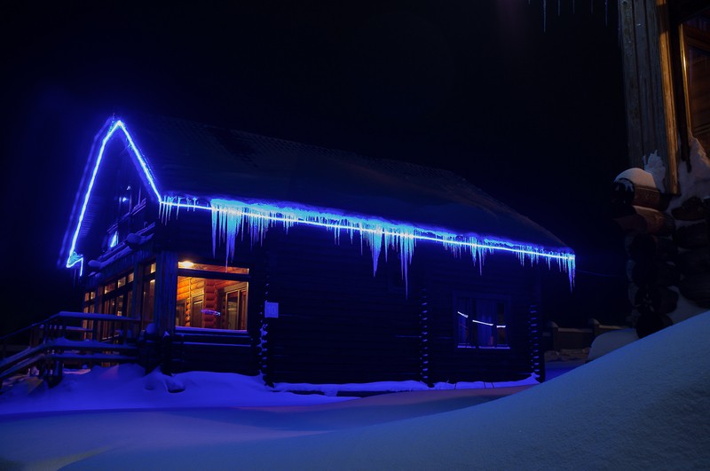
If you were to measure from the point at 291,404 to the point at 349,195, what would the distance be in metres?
5.23

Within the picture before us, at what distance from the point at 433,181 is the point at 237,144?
655 cm

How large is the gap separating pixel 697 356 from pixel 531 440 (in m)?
0.76

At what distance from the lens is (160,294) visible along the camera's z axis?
39.1 ft

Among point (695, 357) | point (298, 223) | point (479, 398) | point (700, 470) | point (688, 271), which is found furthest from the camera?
point (298, 223)

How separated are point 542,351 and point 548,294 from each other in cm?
2588

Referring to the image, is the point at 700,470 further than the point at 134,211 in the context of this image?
No

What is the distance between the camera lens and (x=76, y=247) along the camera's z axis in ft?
59.5

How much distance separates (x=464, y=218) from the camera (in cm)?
1532

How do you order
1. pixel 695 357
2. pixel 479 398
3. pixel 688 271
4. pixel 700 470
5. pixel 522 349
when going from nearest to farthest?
pixel 700 470
pixel 695 357
pixel 688 271
pixel 479 398
pixel 522 349

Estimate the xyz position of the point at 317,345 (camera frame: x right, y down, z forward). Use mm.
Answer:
(-840, 2451, 13430)

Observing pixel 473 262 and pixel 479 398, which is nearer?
pixel 479 398

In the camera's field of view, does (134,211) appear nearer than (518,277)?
Yes

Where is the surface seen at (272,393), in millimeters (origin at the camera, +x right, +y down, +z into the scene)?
(-1655, 3185, 12156)

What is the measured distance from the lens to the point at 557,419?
2.64m

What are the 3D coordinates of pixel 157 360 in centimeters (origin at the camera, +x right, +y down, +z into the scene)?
(-385, 244, 1177)

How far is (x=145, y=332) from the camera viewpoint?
11914 millimetres

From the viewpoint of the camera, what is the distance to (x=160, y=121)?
1590 centimetres

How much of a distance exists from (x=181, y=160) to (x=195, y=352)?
4142 millimetres

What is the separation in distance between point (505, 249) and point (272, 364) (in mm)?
6776

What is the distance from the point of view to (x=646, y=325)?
6.30 metres

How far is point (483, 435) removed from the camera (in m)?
2.90

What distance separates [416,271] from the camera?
15031mm
